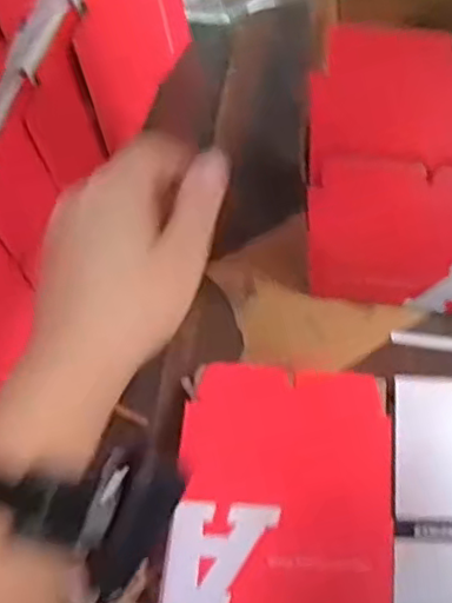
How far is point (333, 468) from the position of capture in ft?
1.871

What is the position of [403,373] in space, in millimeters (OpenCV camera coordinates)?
(154, 63, 606)

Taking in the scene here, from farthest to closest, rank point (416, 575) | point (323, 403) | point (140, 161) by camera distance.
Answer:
point (323, 403) > point (416, 575) > point (140, 161)

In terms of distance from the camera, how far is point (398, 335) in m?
0.648

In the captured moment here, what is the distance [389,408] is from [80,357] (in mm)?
347

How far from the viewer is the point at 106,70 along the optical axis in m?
0.694

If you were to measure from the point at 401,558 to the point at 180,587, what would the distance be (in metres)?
0.169

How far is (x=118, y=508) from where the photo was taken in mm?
325

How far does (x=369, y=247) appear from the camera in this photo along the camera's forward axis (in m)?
0.581

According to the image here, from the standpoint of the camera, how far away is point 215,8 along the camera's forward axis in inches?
47.77

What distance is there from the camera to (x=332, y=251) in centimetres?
59.6

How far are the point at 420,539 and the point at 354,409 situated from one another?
0.121 metres

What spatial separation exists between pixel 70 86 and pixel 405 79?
1.051 feet

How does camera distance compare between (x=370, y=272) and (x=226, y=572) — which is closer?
(x=226, y=572)

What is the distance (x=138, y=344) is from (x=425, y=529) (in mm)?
329

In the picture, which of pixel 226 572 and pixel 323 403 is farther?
pixel 323 403

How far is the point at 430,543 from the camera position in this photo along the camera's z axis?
0.528 metres

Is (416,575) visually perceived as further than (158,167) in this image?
Yes

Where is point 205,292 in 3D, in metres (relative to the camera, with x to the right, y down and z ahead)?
(-0.017, -0.007, 0.686)

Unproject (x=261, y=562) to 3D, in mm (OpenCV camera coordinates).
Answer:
(28, 199, 533)

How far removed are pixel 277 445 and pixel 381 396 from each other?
99 mm

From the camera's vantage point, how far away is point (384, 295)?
24.94 inches

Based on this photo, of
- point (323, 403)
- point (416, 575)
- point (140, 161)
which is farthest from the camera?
point (323, 403)
